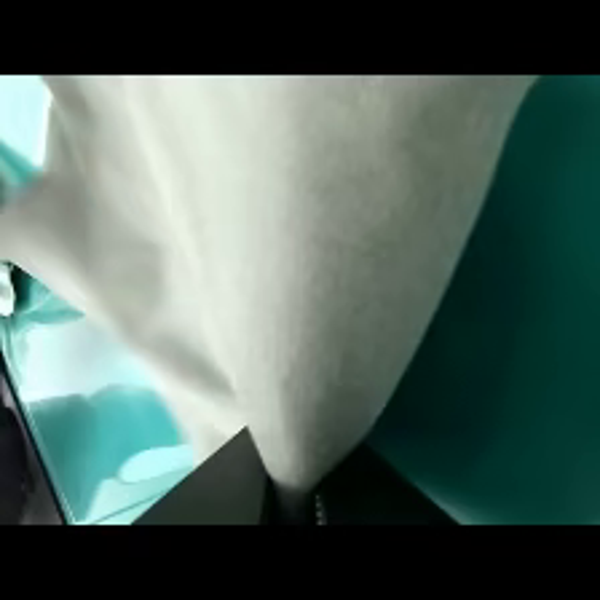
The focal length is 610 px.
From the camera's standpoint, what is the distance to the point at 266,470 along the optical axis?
0.423ft

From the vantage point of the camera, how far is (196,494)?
11.3cm

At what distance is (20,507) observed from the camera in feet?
1.85

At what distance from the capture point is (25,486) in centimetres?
56.3

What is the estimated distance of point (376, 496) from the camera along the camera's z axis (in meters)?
0.12

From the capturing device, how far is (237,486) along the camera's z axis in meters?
0.12

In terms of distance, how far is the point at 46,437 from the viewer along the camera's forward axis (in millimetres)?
519
